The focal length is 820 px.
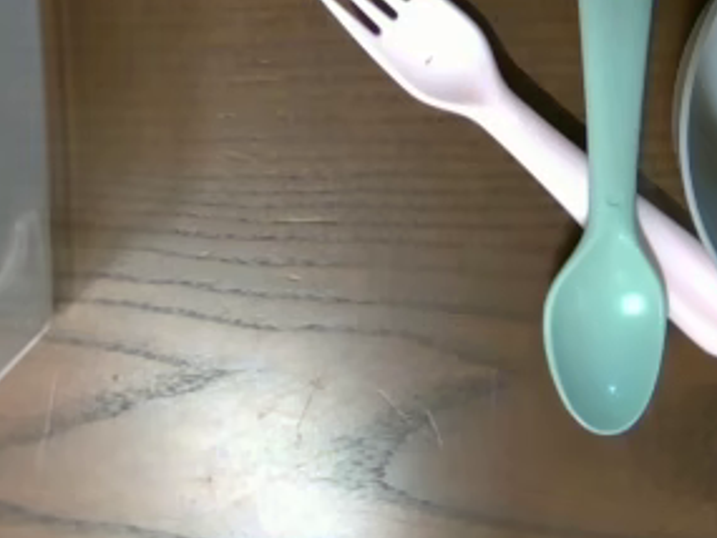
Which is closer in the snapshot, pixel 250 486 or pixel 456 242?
pixel 456 242

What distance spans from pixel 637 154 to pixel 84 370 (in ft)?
0.588

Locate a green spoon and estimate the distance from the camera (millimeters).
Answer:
(612, 147), 222 millimeters

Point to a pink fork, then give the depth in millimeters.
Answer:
(411, 33), 220 millimeters

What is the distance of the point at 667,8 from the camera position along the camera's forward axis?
21.6cm

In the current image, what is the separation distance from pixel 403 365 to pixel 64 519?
0.128m

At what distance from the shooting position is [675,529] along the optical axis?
259 mm

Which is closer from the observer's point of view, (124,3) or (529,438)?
(124,3)

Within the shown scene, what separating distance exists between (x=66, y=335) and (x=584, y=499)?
16.9 centimetres

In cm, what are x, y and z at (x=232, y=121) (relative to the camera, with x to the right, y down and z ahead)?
(-3.7, -4.3, 23.4)

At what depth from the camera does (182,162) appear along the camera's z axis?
23.8cm

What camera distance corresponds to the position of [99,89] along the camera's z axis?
23.4cm

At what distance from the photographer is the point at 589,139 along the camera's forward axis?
22.2 cm

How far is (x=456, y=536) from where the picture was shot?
26.5 cm

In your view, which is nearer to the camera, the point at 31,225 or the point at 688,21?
the point at 688,21

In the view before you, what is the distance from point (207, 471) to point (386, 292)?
0.084 m

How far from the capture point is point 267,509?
0.268 metres

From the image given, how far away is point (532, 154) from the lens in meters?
0.225

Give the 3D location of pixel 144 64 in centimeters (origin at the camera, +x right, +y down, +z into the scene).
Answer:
(-6.2, -5.9, 23.1)
